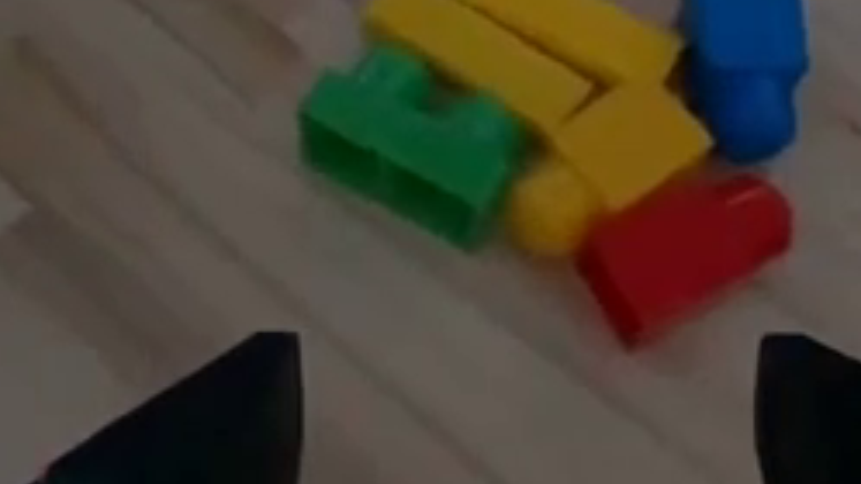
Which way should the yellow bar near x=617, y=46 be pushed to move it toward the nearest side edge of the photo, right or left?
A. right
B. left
A
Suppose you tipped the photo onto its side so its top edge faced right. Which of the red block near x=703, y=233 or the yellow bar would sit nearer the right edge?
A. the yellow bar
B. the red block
A
